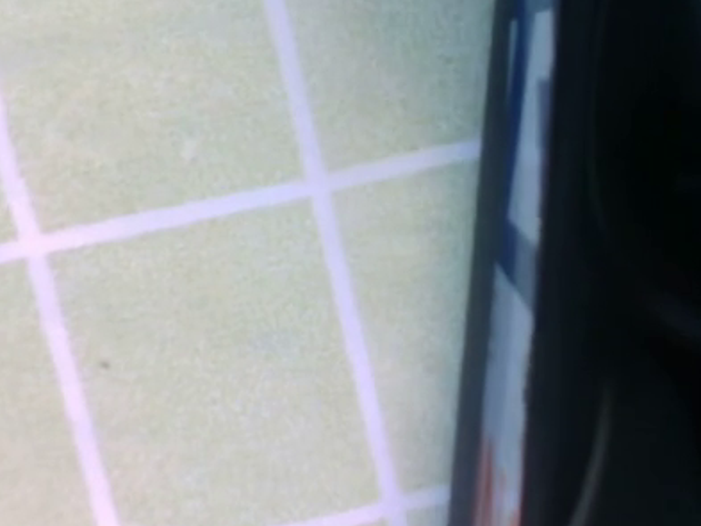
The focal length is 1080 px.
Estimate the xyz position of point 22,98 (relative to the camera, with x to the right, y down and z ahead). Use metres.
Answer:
(-0.044, -0.022, 0.150)

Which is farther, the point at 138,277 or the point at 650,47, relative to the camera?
the point at 138,277

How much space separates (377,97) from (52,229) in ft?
0.16

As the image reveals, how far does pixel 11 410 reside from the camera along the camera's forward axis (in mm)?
157

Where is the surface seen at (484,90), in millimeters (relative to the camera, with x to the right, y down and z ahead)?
(19, -24, 149)

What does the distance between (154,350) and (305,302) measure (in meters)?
0.02

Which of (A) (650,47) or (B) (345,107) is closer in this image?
(A) (650,47)

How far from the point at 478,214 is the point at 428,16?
0.03 metres

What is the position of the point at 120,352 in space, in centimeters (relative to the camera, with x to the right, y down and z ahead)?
(-3.2, 1.2, 15.5)

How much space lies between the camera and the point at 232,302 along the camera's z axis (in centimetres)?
15.4

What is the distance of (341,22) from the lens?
148mm

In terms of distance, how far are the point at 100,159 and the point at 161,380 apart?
32 mm

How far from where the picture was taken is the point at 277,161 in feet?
0.49

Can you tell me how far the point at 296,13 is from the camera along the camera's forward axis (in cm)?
14.8

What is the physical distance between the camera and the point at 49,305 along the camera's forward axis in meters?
0.15

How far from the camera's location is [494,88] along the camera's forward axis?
0.489 ft

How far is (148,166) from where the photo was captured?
0.15m

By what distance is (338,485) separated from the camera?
0.16 metres

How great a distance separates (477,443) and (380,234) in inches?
1.30

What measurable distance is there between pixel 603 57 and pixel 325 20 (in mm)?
40

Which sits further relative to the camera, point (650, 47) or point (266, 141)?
point (266, 141)
